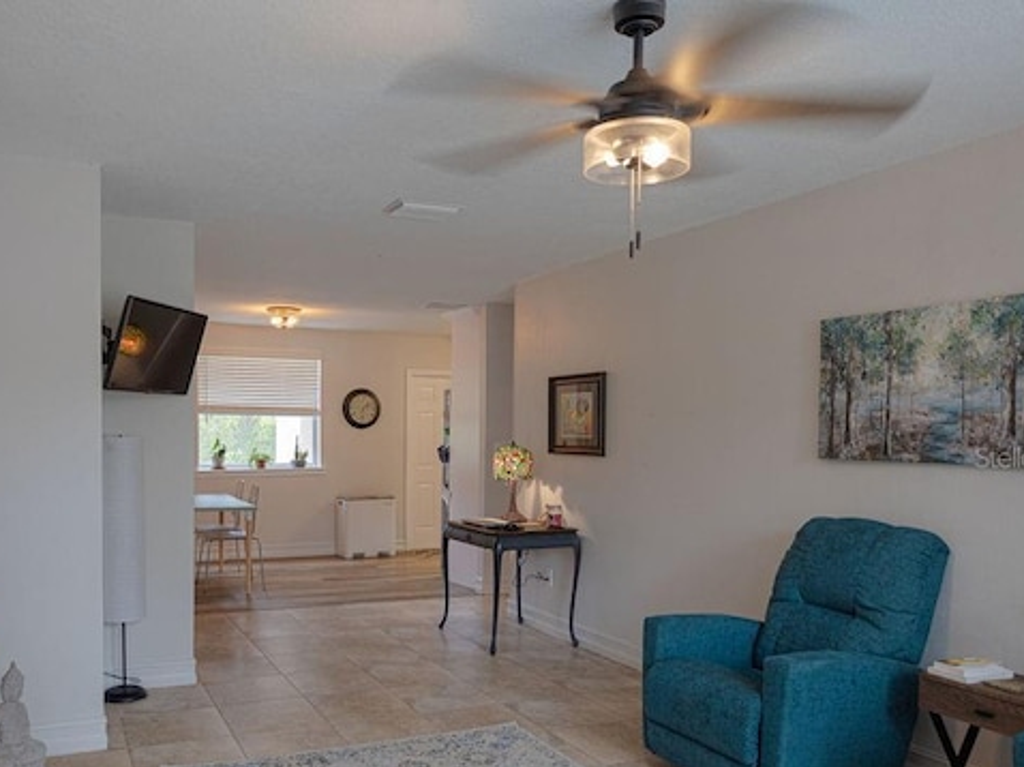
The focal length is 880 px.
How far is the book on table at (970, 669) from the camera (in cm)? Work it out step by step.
Opposite edges: (926, 671), (1013, 671)
True size ≈ 28.1 cm
Size in pixels = 1013 - 926 = 87 px
Distance = focal length · true size / size in pixels = 880 · 28.1 / 87 = 284.2 cm
